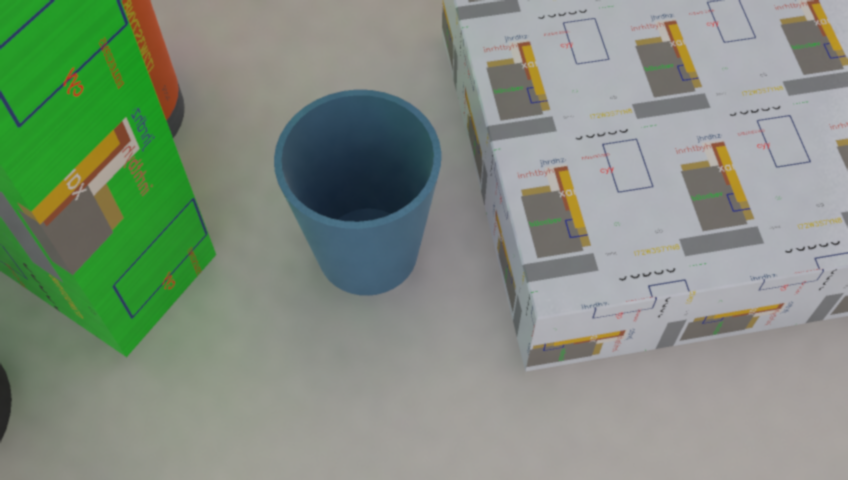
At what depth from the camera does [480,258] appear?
464 millimetres

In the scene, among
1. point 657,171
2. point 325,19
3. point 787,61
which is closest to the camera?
point 657,171

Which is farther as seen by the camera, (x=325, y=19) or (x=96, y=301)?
(x=325, y=19)

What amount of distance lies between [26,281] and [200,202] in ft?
0.277

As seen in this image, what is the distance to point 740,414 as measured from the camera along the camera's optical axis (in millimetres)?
427

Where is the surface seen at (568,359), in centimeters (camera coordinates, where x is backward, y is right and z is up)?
(-43.3, 6.1, -5.0)

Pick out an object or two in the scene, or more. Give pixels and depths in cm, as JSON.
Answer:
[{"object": "cup", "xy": [359, 181], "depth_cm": 45.7}]

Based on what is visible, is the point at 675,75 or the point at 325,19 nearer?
the point at 675,75

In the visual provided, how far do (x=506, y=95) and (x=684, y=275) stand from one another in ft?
0.360

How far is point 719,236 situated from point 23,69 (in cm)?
26.3

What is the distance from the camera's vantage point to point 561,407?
1.408 ft

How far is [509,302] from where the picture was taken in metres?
0.449

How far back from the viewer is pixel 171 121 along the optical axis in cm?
48.9

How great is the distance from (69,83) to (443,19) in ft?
0.779

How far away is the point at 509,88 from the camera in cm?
44.5

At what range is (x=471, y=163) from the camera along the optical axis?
1.607 ft

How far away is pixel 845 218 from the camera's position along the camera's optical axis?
0.412 m

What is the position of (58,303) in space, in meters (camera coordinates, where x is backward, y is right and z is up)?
(-0.437, -0.156, -0.027)
